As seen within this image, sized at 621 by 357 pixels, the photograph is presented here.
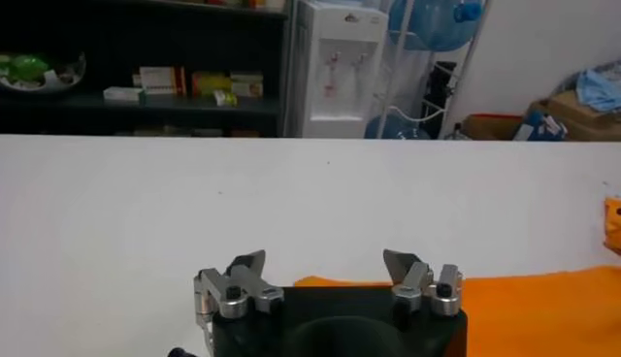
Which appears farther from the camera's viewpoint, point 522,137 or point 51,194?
point 522,137

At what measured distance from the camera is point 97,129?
58.30 inches

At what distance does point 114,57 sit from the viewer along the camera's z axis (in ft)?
4.473

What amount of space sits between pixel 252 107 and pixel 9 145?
1066 mm

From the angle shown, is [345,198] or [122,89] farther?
[122,89]

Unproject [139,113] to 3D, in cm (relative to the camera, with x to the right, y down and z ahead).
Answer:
(-79.6, -30.8, 144.8)

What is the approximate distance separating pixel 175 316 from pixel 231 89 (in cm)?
136.3

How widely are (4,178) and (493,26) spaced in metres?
2.057

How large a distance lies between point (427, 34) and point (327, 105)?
47.8 cm

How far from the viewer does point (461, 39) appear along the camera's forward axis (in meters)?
1.233

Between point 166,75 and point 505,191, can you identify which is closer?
point 505,191

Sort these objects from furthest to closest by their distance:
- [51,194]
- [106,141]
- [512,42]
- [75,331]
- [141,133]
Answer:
[512,42] → [141,133] → [106,141] → [51,194] → [75,331]

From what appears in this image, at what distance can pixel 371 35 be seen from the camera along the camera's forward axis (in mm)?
1202

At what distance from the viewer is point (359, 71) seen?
4.248 ft

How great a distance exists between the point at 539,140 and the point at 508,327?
76.41 inches

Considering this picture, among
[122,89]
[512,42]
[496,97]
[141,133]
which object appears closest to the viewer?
[122,89]

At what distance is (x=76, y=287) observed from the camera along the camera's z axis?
0.714ft

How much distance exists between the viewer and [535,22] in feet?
5.676

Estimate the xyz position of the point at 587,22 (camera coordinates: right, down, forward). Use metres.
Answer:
(1.555, -0.899, 1.794)

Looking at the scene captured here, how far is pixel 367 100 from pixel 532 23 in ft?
3.785

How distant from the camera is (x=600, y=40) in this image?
187.1cm

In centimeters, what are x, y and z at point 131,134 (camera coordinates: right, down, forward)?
(-85.9, -22.3, 149.6)

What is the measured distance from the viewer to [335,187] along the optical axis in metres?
0.350
